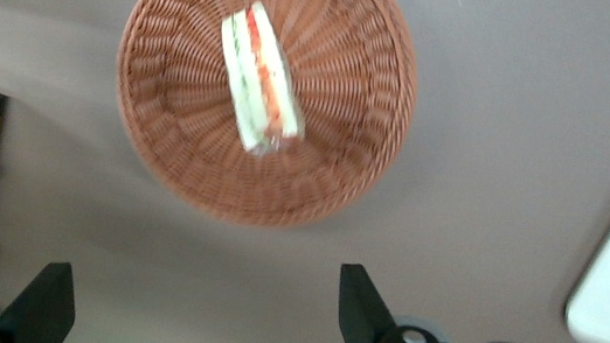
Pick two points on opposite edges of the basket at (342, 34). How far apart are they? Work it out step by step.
True span ≈ 29.0 cm
Edges: (118, 78), (415, 78)
Span in the image = 415 − 118 = 297 px
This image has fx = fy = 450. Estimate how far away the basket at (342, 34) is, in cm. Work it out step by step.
Distance from the camera = focal length × true span ÷ span in the image = 450 × 29.0 ÷ 297 = 43.9 cm
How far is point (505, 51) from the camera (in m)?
0.456
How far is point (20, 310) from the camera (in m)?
0.117
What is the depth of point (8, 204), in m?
0.576
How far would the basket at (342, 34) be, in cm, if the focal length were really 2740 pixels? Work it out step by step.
Distance from the camera = focal length × true span ÷ span in the image = 2740 × 29.0 ÷ 297 = 267.5 cm
